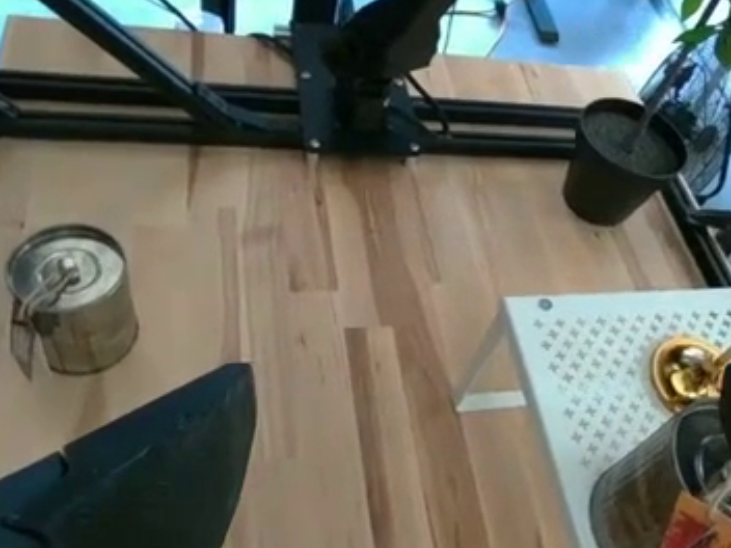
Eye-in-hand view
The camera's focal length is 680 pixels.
Check the length of the squat silver cylinder at (67,275). Use a full sentence. -> The span of the squat silver cylinder at (67,275) along its longest direction is 11.1 cm.
